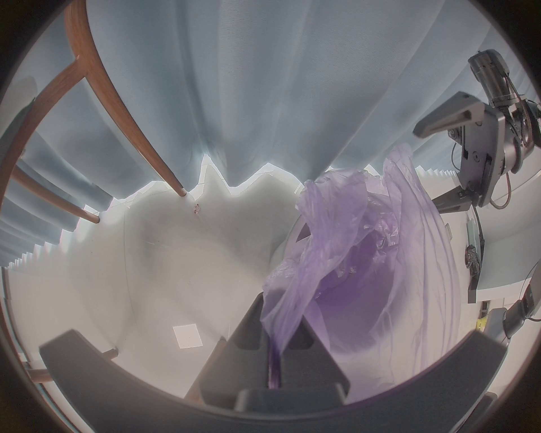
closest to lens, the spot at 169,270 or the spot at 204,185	The spot at 169,270.
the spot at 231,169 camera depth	308 mm.
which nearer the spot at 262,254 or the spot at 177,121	The spot at 177,121.
